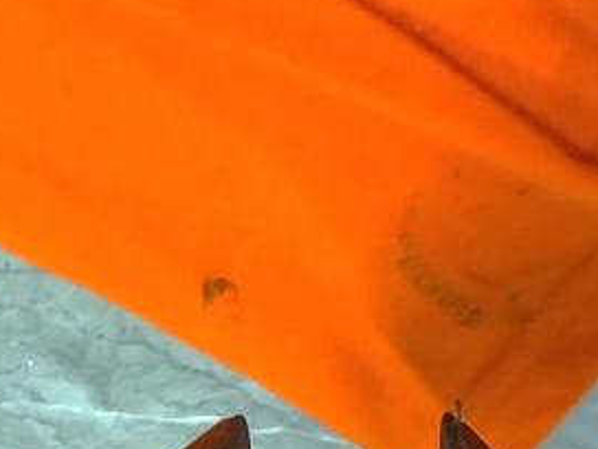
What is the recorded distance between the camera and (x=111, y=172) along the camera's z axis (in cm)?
17.7

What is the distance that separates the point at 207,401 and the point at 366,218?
65 mm

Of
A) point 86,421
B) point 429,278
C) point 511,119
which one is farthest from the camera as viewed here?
point 86,421

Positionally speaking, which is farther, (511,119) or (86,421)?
(86,421)

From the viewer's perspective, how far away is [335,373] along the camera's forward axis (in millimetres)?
192

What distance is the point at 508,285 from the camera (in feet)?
0.580

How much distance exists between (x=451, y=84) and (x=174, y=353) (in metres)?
0.090

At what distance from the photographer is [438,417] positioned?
194 millimetres

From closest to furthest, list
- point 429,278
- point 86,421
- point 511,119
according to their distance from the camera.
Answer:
point 511,119, point 429,278, point 86,421

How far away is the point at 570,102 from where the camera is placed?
155 millimetres

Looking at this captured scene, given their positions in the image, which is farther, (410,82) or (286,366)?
(286,366)

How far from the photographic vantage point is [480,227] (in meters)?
0.171

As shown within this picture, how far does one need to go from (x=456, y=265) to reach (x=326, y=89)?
45 mm

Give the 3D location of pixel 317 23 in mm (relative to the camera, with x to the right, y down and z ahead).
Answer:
(4, -35, 159)

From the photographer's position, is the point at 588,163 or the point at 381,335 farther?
the point at 381,335

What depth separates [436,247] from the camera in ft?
0.576

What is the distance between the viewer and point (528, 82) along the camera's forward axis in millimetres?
155

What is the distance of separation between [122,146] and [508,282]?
82mm

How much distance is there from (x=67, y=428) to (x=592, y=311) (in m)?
0.132

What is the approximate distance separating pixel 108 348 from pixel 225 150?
0.202 feet

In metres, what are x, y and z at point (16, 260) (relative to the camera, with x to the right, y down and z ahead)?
(-0.062, 0.008, 0.195)

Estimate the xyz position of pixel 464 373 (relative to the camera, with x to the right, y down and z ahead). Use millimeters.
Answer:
(37, 33, 189)

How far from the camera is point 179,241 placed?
7.18 inches
